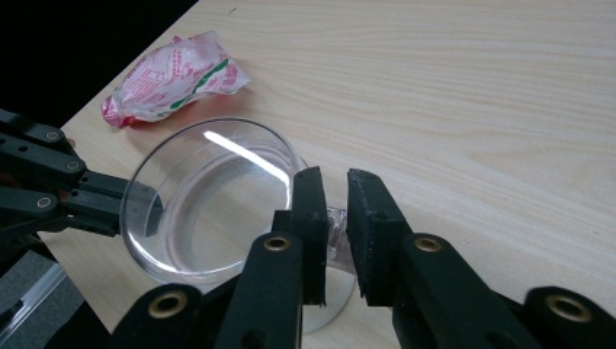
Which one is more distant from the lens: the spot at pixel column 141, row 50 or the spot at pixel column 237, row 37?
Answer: the spot at pixel column 141, row 50
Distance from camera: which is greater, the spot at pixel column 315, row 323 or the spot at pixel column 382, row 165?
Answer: the spot at pixel column 382, row 165
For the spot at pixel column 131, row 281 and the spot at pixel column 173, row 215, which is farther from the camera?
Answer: the spot at pixel column 131, row 281
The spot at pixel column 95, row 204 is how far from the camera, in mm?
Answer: 148 millimetres
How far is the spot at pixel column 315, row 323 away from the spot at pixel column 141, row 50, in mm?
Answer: 609 millimetres
